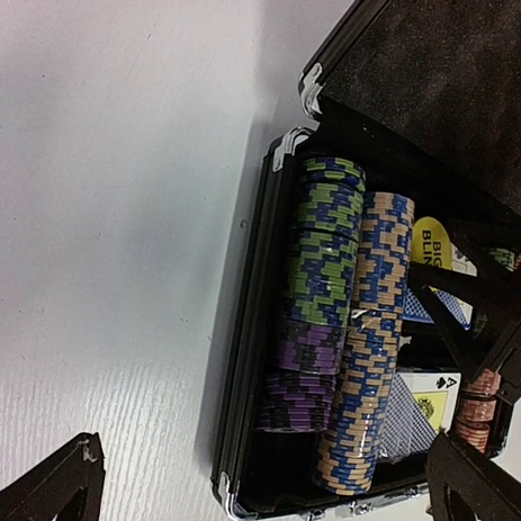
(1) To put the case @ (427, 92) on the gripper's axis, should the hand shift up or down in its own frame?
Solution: up
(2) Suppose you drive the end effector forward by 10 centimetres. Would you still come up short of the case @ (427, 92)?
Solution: yes
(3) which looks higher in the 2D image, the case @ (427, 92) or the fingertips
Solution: the case @ (427, 92)
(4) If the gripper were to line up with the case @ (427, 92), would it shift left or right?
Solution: right
